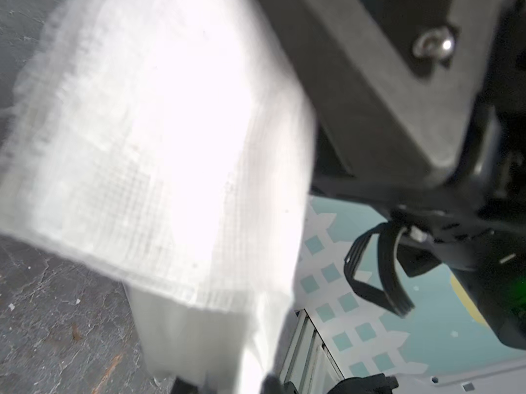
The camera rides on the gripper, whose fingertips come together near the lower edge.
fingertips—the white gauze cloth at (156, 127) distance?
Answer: about 7.1 cm
